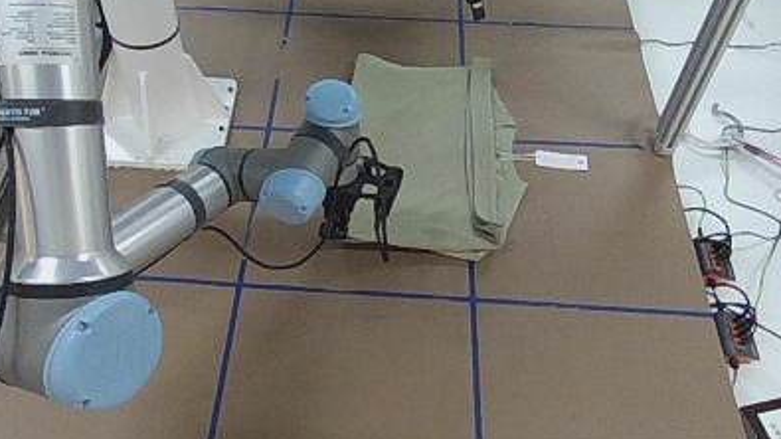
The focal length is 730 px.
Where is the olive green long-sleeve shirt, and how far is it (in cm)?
(447, 129), 146.8 cm
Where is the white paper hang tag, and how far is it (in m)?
(550, 159), 1.430 m
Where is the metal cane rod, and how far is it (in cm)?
(738, 137), 162.2 cm
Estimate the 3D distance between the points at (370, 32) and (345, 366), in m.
0.89
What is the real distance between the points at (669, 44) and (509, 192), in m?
0.81
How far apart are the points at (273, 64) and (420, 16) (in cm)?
37.8
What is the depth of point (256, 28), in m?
1.67
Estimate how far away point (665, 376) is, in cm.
115.1
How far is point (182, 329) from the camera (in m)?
1.20
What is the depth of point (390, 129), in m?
1.46
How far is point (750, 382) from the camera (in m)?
1.26
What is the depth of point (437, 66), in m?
1.57
